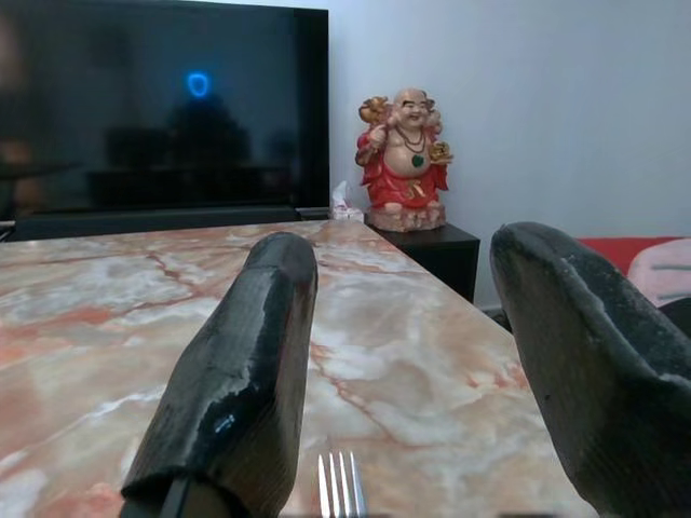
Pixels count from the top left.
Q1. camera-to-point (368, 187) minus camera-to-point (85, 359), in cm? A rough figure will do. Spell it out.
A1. one hundred eighteen centimetres

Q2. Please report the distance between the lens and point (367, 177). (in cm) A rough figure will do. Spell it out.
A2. one hundred fifty-one centimetres

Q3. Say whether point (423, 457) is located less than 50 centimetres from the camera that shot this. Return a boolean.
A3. true

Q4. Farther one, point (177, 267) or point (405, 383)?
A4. point (177, 267)

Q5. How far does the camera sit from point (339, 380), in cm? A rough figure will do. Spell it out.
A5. thirty-six centimetres

